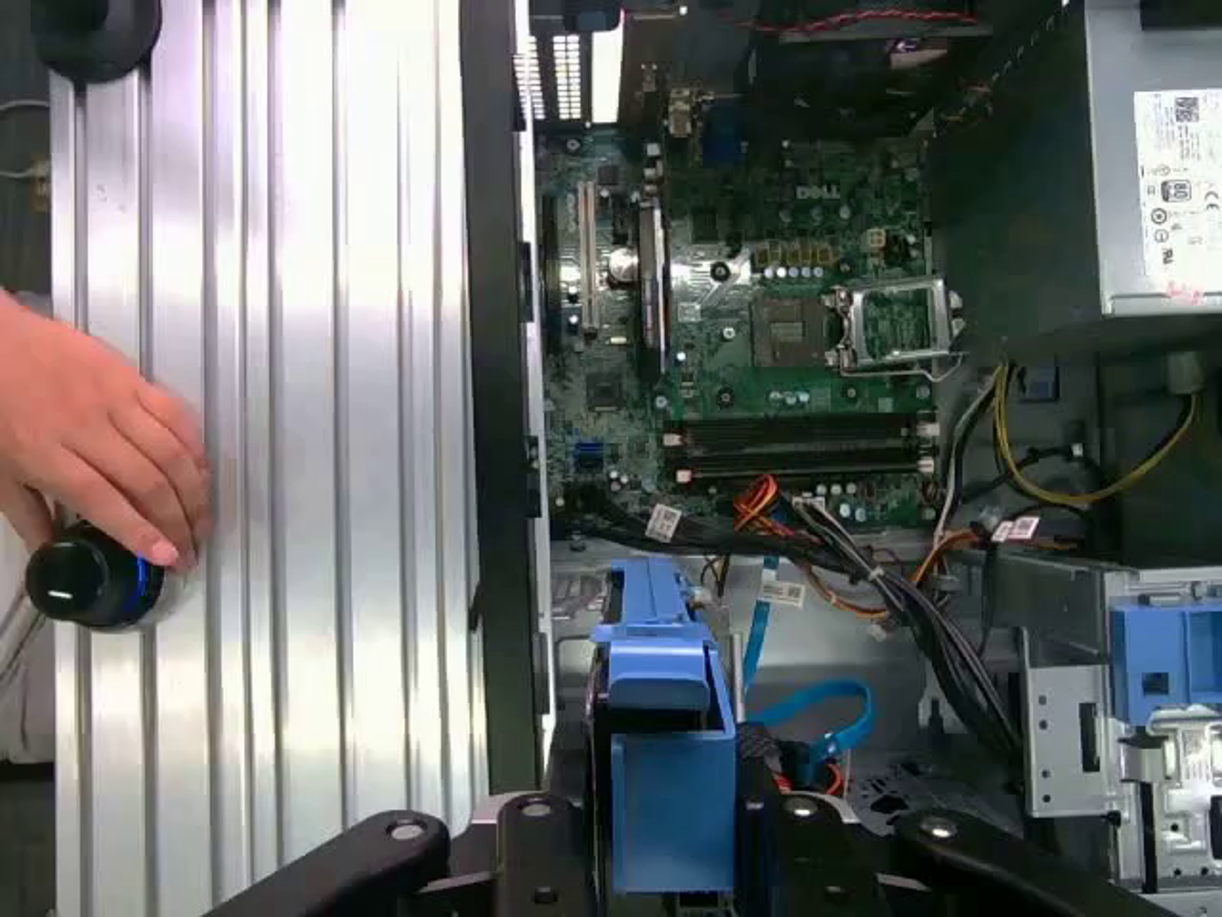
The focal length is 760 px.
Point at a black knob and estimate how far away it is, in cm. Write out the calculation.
Position in the image: (86, 579)
Opposite edges: (71, 621), (116, 544)
Apparent size = √((116 − 71)² + (621 − 544)²) = 89 px
Actual size ≈ 4.6 cm
Depth = focal length × actual size ÷ apparent size = 760 × 4.6 ÷ 89 = 39.3 cm
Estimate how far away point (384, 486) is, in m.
0.461
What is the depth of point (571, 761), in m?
0.135
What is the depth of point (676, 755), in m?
0.126
